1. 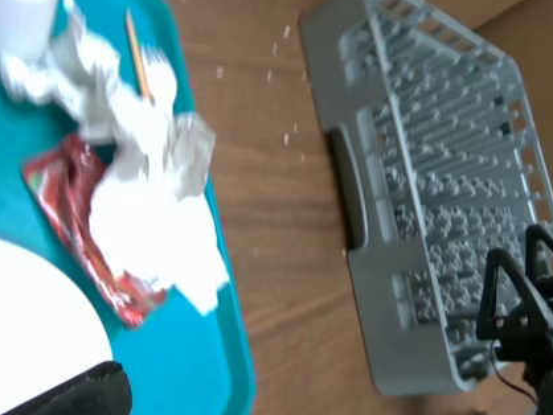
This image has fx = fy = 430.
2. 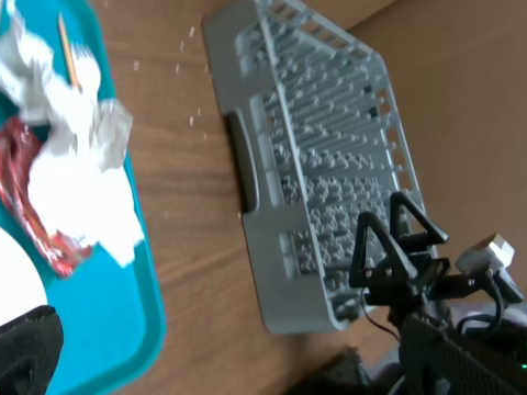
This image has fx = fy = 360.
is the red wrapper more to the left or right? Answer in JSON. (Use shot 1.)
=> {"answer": "left"}
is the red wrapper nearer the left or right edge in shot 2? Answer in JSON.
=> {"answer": "left"}
